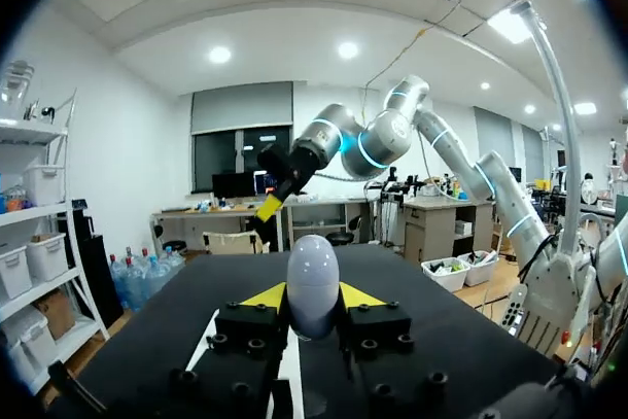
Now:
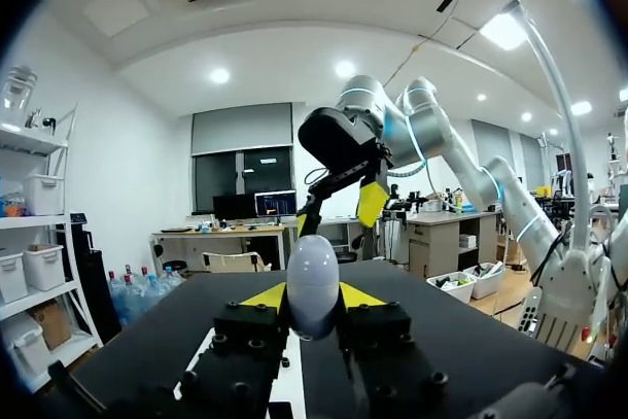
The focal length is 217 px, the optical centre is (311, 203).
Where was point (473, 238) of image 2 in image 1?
[468, 225]
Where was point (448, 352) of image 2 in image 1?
[432, 341]
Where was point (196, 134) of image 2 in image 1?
[195, 112]
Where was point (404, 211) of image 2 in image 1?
[401, 194]
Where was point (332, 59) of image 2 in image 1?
[335, 40]
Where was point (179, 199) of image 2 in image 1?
[178, 178]
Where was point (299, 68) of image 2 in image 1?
[301, 48]
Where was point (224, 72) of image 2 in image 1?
[226, 52]
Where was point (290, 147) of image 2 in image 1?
[290, 126]
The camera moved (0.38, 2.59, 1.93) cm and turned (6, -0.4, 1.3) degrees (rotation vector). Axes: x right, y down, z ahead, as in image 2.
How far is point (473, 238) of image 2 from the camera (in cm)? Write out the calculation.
In image 1: (468, 225)
Lens distortion: too large to triangulate
Depth ≈ 167.1 cm
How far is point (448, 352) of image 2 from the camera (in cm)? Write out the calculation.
In image 1: (432, 341)
Lens distortion: too large to triangulate
Depth ≈ 20.2 cm
